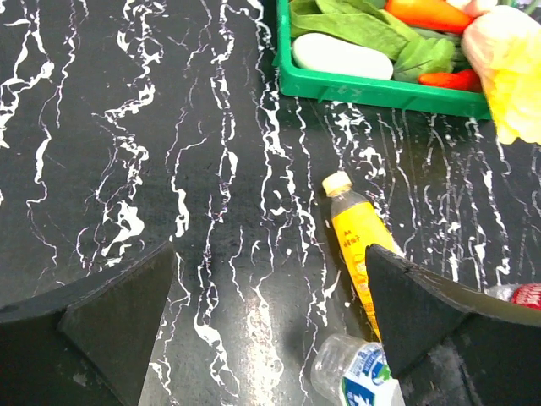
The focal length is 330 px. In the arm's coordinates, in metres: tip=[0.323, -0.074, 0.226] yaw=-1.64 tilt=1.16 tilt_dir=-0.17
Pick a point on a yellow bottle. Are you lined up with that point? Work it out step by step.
Yellow bottle: at (359, 228)
Spot straight below the gripper: (219, 278)
Gap right in the picture ≈ 0.140 m
Gap up in the picture ≈ 0.053 m
Picture right, in the arm's axes = (cos(yaw), sin(yaw)) = (cos(-1.64), sin(-1.64)) = (-0.069, -0.998)
Picture up, in the arm's axes = (-sin(yaw), cos(yaw)) = (0.998, -0.069)
Move = gap right × picture right + gap up × picture up = 0.140 × (-0.069, -0.998) + 0.053 × (0.998, -0.069) = (0.043, -0.143) m
Target = tip + move = (0.323, -0.074) + (0.043, -0.143) = (0.366, -0.217) m
Length of the move = √(0.043² + (-0.143)²) = 0.149 m
Lined up (within 0.02 m)? 0.149 ≥ 0.02, so no
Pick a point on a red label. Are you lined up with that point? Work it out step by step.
Red label: at (527, 296)
Spot straight below the gripper: (219, 278)
Gap right in the picture ≈ 0.332 m
Gap up in the picture ≈ -0.014 m
Picture right, in the arm's axes = (cos(yaw), sin(yaw)) = (cos(-1.64), sin(-1.64)) = (-0.069, -0.998)
Picture up, in the arm's axes = (-sin(yaw), cos(yaw)) = (0.998, -0.069)
Move = gap right × picture right + gap up × picture up = 0.332 × (-0.069, -0.998) + (-0.014) × (0.998, -0.069) = (-0.037, -0.330) m
Target = tip + move = (0.323, -0.074) + (-0.037, -0.330) = (0.286, -0.404) m
Length of the move = √((-0.037)² + (-0.330)²) = 0.332 m
Lined up (within 0.02 m)? 0.332 ≥ 0.02, so no
